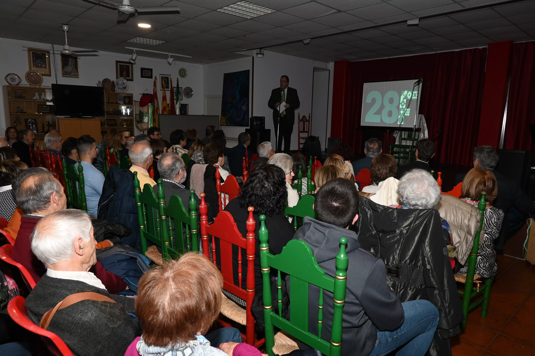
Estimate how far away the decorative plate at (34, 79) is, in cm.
694.1
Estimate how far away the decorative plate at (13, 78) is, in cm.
687.6
